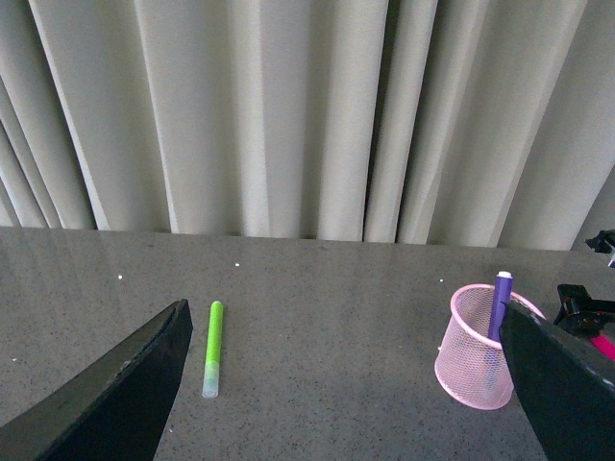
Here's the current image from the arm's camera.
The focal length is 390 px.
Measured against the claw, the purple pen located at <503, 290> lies right.
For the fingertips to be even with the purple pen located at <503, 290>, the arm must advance 0.233 m.
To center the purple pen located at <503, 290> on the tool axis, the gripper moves 0.192 m to the right and 0.174 m down.
